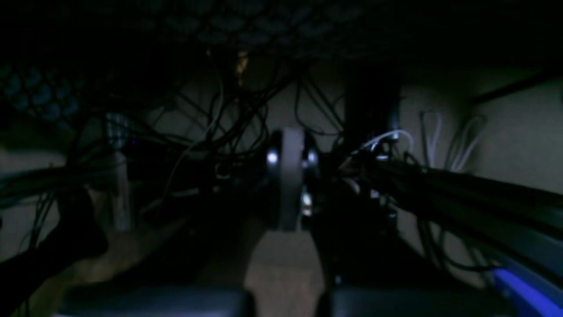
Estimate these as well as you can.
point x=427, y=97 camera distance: 38.1 centimeters
